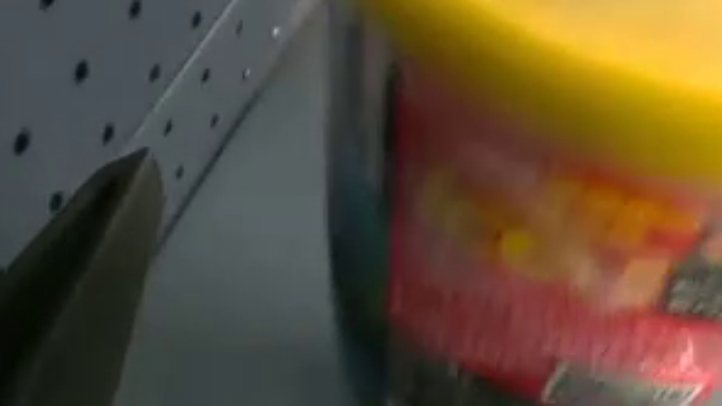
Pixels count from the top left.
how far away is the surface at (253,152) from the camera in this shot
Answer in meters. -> about 0.315 meters
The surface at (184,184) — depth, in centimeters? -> about 29.2 centimeters
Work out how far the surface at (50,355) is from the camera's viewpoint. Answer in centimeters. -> about 9.0 centimeters
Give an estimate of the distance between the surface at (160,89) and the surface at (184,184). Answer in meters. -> about 0.041 meters
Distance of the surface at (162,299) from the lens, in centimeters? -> about 27.6 centimeters
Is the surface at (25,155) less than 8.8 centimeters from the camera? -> no
